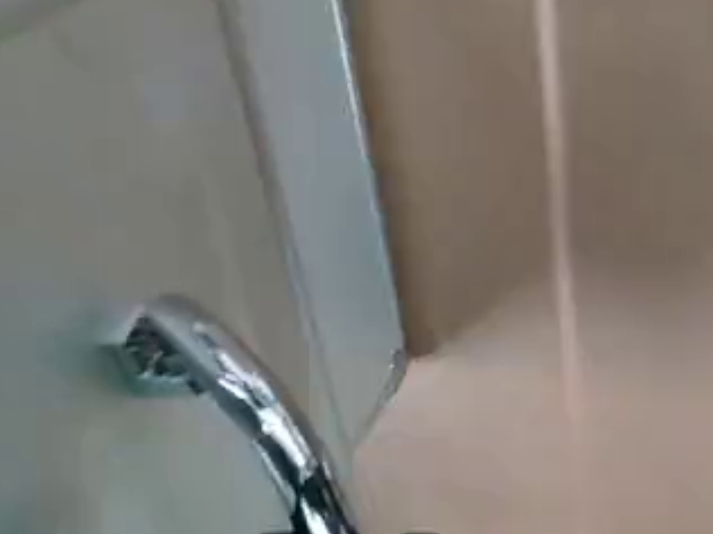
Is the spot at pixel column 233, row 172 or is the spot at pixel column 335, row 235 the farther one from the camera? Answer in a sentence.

As for the spot at pixel column 233, row 172 and the spot at pixel column 335, row 235, the farther away is the spot at pixel column 335, row 235.

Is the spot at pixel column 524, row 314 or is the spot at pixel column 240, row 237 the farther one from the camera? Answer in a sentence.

As for the spot at pixel column 524, row 314 and the spot at pixel column 240, row 237, the farther away is the spot at pixel column 524, row 314.

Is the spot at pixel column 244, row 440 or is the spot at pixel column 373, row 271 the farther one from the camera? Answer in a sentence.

As for the spot at pixel column 244, row 440 and the spot at pixel column 373, row 271, the farther away is the spot at pixel column 373, row 271.

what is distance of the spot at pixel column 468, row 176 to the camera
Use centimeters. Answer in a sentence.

The spot at pixel column 468, row 176 appears at a camera distance of 34.7 cm.

